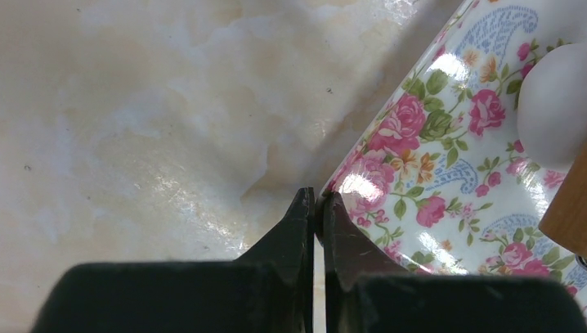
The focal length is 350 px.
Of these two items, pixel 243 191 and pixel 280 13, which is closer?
pixel 280 13

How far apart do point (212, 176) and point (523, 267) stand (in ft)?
0.536

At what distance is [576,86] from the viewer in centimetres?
11.7

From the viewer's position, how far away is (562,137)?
0.122 meters

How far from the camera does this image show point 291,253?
0.084 metres

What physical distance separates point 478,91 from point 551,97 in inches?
1.04

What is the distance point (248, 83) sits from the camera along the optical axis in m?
0.135

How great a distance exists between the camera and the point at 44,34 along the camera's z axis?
0.401ft

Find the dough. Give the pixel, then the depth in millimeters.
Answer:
(563, 102), 119 millimeters

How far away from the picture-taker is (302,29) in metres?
0.130

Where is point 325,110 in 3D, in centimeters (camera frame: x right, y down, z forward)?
(1.3, -2.2, 14.1)

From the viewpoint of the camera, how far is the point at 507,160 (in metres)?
0.153

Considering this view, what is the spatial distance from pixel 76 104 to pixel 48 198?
4.0cm

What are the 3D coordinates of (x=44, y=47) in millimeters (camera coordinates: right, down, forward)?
(-84, -40, 124)

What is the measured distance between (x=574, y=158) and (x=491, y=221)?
0.169 ft

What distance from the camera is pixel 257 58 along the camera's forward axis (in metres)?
0.132
